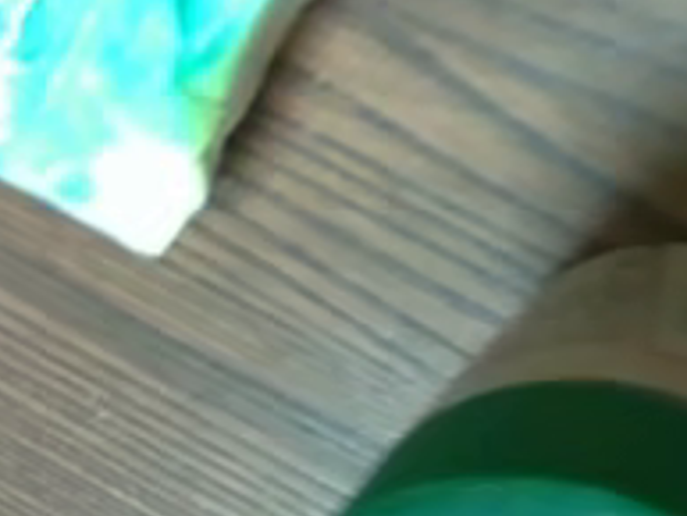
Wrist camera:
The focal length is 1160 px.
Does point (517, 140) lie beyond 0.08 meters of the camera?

Yes.

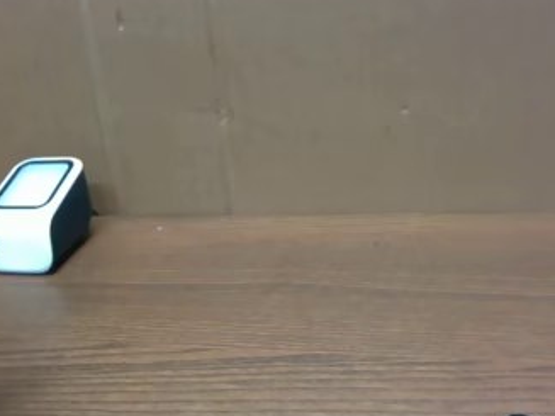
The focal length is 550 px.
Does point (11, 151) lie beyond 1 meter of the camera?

No.

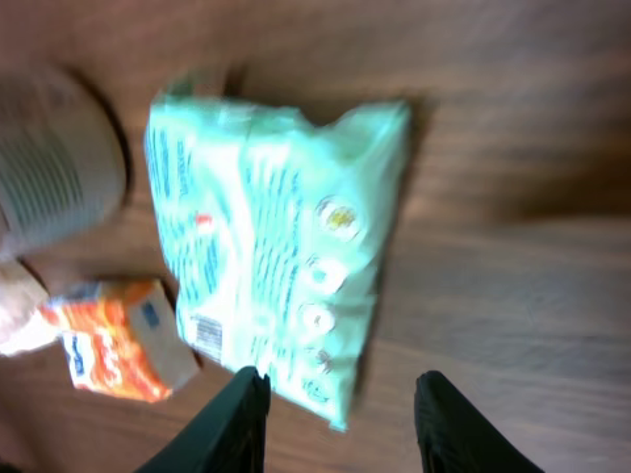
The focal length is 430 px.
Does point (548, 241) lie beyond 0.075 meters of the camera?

Yes.

